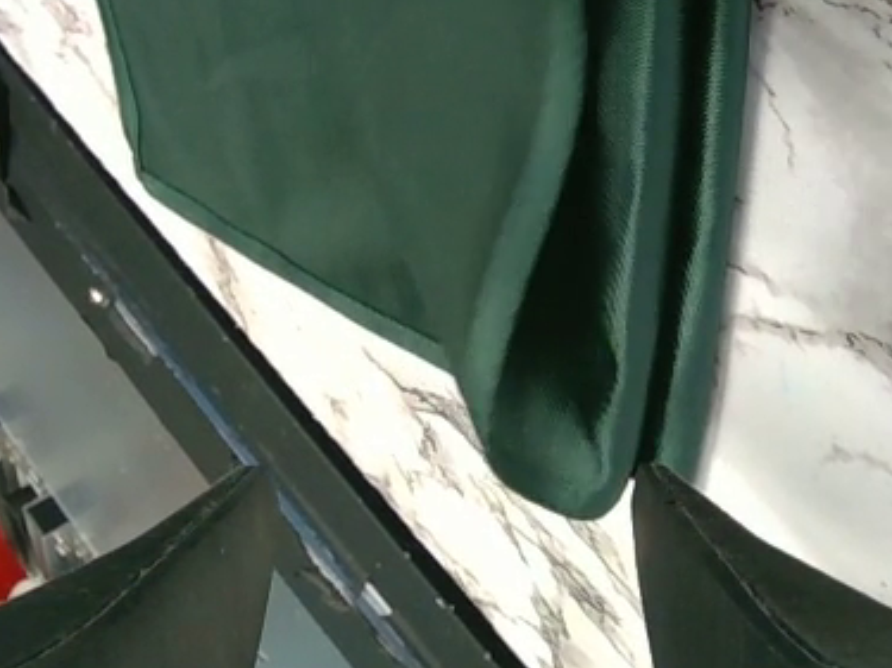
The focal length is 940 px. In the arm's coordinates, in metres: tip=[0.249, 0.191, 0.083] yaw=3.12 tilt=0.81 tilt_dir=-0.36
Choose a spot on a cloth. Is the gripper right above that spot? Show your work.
Cloth: pixel (426, 27)
Spot straight below the gripper: (682, 327)
Gap right in the image ~ -0.066 m
Gap up in the image ~ 0.047 m
Image right, in the arm's axes = (cos(yaw), sin(yaw)) = (cos(3.12), sin(3.12)) = (-1.000, 0.022)
Image up, in the arm's axes = (-sin(yaw), cos(yaw)) = (-0.022, -1.000)
Move = gap right * image right + gap up * image up = -0.066 * (-1.000, 0.022) + 0.047 * (-0.022, -1.000) = (0.065, -0.048) m
Target = tip + move = (0.249, 0.191) + (0.065, -0.048) = (0.314, 0.143) m
Distance to move = sqrt(0.065**2 + (-0.048)**2) = 0.081 m
Lined up (within 0.02 m)? 0.081 >= 0.02, so no
